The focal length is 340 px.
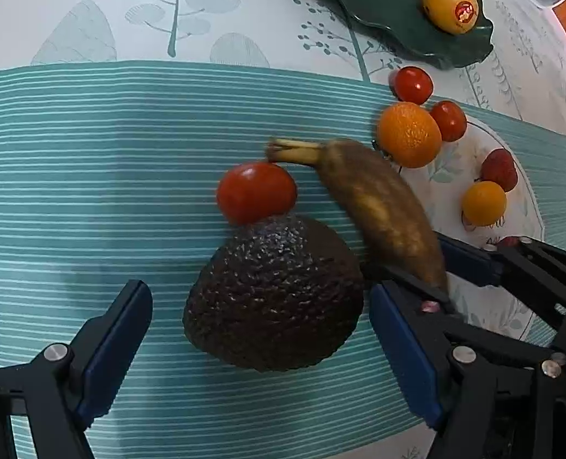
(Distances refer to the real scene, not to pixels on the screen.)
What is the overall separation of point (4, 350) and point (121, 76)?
161 mm

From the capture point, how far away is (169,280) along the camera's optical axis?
0.150m

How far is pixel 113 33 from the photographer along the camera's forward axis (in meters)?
0.156

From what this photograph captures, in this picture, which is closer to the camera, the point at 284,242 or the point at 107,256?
the point at 284,242

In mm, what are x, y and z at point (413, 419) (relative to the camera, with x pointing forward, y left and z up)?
(182, -86, -125)

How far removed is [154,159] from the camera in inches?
6.14

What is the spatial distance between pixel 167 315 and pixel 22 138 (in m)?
0.121

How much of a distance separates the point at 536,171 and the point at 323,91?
0.253 metres

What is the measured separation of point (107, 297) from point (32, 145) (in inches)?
3.49

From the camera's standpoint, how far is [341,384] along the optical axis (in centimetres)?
16.9

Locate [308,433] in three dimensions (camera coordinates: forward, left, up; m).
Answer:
(0.159, -0.016, -0.112)

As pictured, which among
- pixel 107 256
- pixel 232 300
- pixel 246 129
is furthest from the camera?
pixel 246 129

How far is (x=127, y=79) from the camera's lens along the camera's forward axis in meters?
0.156

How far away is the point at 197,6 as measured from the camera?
177 millimetres

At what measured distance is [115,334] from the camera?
0.084 meters

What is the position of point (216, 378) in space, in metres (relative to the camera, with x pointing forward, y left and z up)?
(0.150, 0.031, -0.073)

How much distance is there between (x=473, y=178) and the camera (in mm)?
228

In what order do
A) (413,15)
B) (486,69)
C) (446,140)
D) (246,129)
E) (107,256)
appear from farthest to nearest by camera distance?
1. (486,69)
2. (413,15)
3. (446,140)
4. (246,129)
5. (107,256)

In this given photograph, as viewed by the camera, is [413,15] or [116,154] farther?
[413,15]

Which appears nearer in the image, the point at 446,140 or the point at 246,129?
the point at 246,129

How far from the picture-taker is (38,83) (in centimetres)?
13.8

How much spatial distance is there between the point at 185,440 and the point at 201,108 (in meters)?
0.175

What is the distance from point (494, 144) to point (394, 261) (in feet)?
0.611
